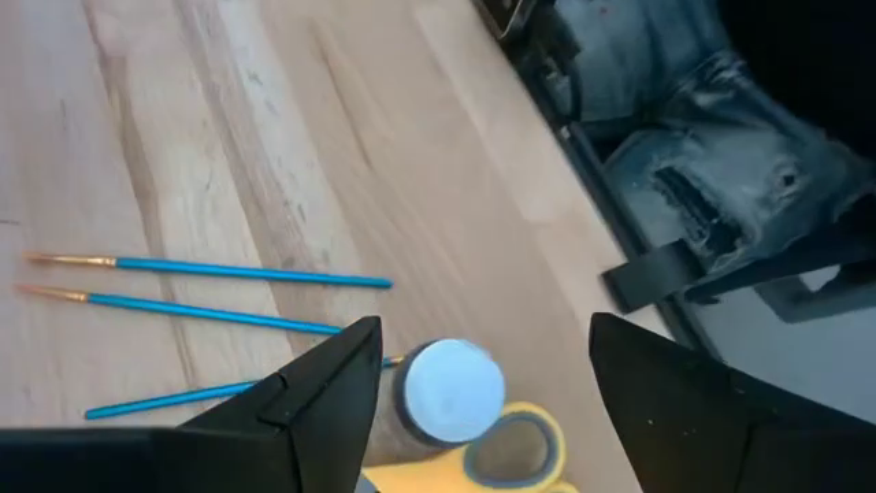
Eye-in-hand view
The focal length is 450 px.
In the left-right direction, the yellow scissors located at (442, 474) are displaced from the claw by 1.0cm to the left.
Ignoring sideways offset, the yellow scissors located at (442, 474) are ahead of the fingertips along the approach axis by 5.0cm.
